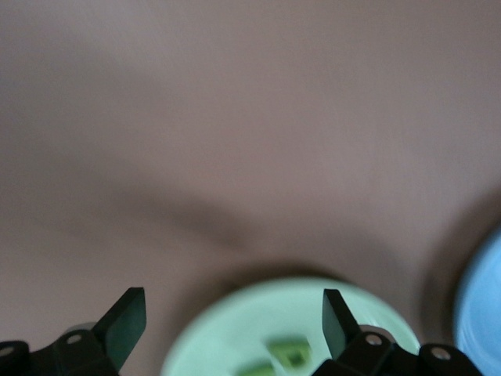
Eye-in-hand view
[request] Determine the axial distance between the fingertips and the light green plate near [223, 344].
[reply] 5.9 centimetres in the pointing direction.
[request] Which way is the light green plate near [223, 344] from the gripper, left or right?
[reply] I'd say left.
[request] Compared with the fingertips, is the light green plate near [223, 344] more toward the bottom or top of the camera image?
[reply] The light green plate near [223, 344] is nearer the bottom of the camera image than the fingertips.
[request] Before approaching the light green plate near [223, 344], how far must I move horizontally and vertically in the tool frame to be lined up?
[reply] You'd move 1.2 centimetres left and 5.8 centimetres down.
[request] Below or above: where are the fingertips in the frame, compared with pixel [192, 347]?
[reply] In the frame, the fingertips are above pixel [192, 347].
